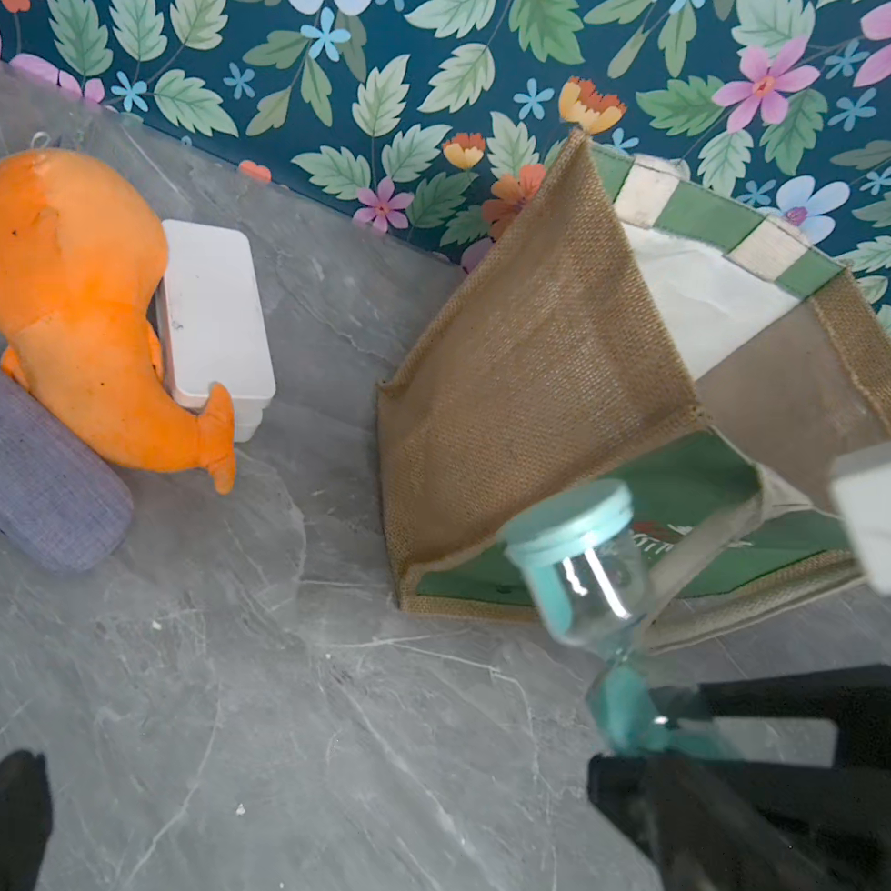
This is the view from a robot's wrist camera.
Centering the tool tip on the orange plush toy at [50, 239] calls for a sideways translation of 170 mm to the left.
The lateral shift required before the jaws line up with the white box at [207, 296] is 101 mm to the left.
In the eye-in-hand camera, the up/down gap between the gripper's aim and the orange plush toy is 26 mm up.
